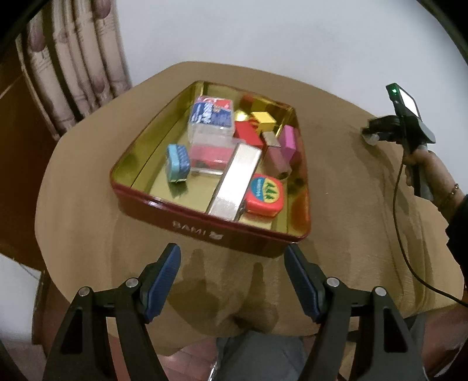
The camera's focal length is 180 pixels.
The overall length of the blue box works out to 4.1 centimetres.
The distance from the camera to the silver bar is 17.7 centimetres.
